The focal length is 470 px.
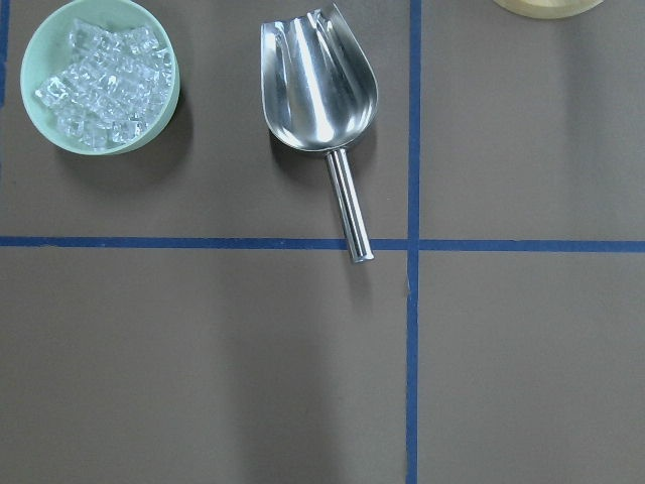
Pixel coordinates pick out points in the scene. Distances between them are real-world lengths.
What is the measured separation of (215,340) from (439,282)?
211 mm

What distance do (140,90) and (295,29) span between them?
0.482 feet

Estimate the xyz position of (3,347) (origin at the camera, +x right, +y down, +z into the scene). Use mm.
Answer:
(-305, 102, 442)

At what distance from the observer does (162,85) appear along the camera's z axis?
1.321 feet

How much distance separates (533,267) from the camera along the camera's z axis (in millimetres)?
411

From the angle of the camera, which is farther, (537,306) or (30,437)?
(30,437)

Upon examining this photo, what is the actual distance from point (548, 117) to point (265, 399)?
35.9 cm

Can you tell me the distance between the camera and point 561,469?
0.40 meters

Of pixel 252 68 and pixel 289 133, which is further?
pixel 252 68

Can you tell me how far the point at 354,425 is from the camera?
0.42 meters

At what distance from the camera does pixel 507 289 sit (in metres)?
0.41

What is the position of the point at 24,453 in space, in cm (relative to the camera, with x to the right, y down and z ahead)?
(-28.2, 20.1, 43.7)

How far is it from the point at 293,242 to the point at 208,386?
0.15 meters

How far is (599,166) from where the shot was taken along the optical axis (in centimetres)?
41.0

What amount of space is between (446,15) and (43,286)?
0.45m

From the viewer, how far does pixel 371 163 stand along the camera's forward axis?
424 mm

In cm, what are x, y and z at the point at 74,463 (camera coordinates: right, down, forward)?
(-23.3, 20.8, 43.3)

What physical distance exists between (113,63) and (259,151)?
14.7cm

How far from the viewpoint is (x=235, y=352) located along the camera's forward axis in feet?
1.40

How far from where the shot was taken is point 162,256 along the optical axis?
17.12 inches
